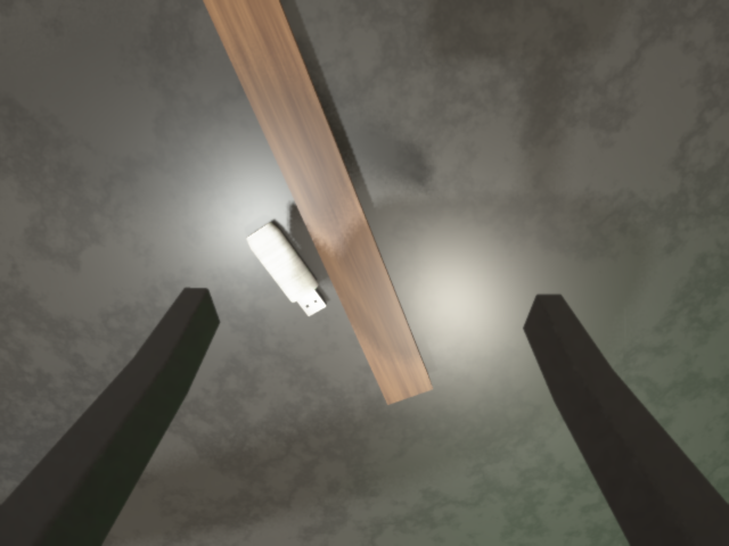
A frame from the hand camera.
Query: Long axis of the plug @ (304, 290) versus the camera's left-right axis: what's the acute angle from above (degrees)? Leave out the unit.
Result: 58
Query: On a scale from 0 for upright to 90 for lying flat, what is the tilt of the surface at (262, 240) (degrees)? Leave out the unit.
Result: 86
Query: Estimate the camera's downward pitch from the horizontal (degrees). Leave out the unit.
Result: 71
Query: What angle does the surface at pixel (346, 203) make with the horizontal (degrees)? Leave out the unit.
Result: 0
